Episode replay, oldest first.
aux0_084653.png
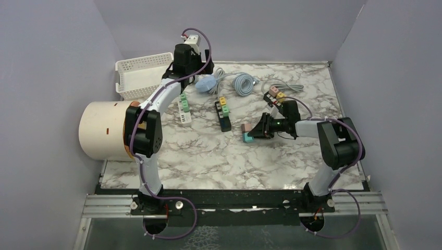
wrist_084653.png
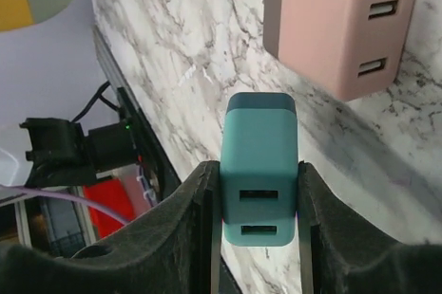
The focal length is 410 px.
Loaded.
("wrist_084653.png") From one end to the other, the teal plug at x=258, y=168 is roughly 5 cm.
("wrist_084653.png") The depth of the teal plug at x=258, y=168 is 13 cm.
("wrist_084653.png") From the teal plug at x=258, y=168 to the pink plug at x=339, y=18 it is 5 cm.
